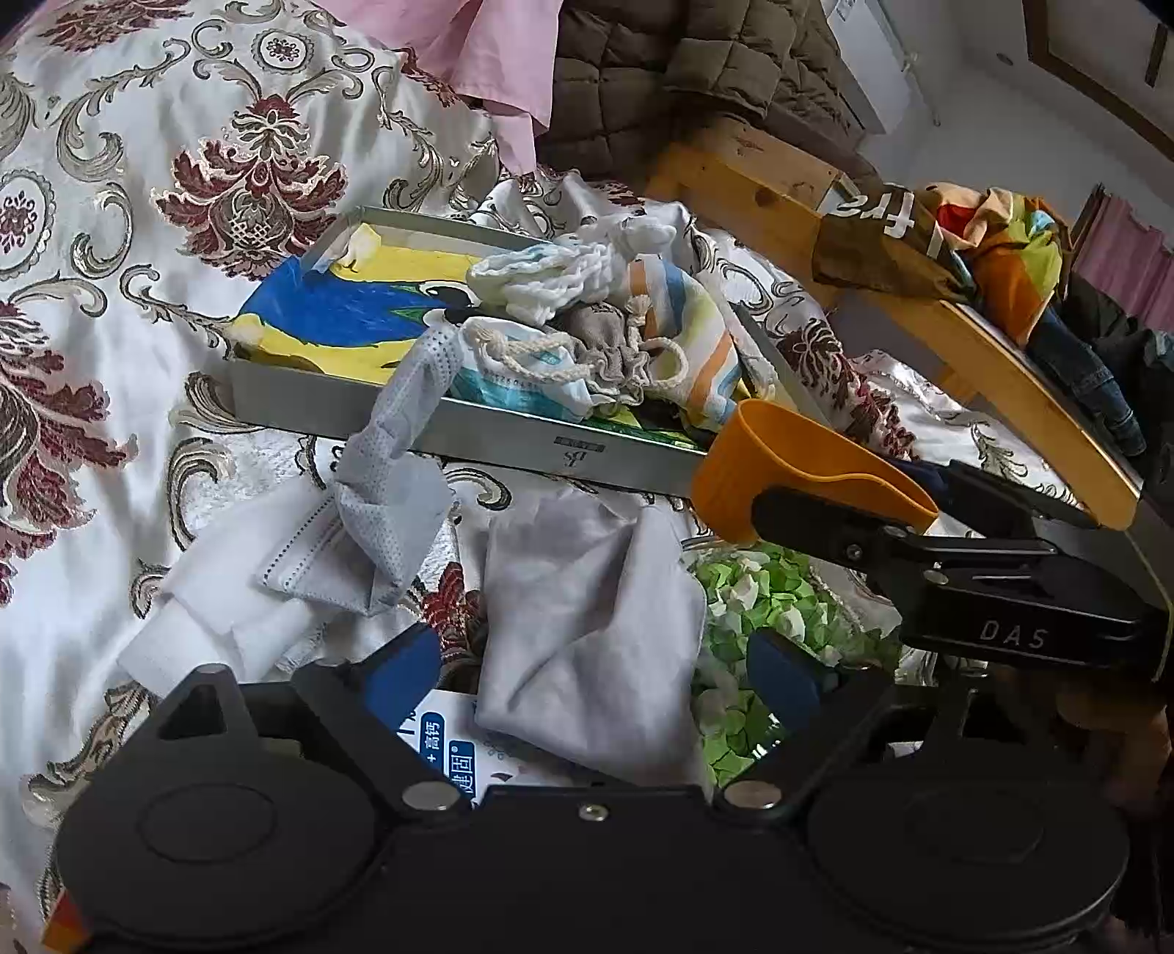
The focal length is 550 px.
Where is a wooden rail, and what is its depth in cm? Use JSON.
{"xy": [954, 353], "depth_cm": 45.4}
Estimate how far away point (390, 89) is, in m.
0.37
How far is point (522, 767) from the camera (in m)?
0.14
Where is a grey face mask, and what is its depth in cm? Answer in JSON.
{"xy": [382, 514], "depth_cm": 13.6}
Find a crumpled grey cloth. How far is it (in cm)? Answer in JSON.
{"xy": [588, 632], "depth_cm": 14.5}
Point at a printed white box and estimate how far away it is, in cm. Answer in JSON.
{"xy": [456, 749], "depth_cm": 13.5}
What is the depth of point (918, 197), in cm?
46.1
